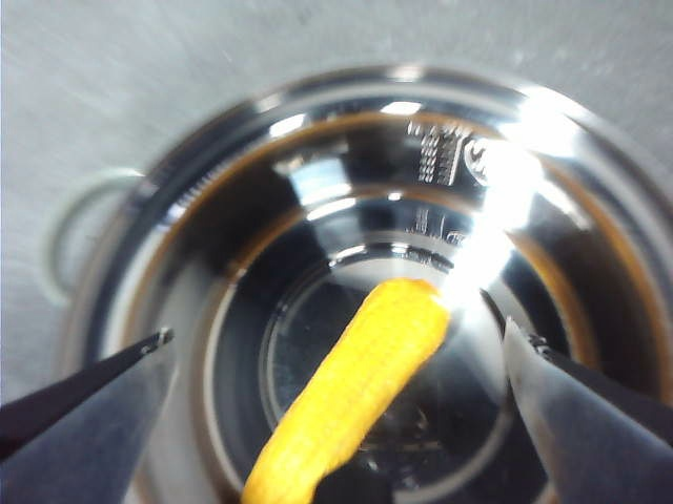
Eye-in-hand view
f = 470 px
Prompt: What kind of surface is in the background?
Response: A plain grey surface.

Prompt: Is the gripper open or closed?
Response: It is open.

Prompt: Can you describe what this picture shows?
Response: A yellow, elongated object that looks like an ear of corn is seen over a shiny metal pot or bowl on a grey surface, with gripper fingers at the left and right edges.

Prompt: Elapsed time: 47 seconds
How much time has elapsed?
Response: 47 seconds have elapsed.

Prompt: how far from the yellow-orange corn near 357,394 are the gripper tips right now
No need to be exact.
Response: 8cm

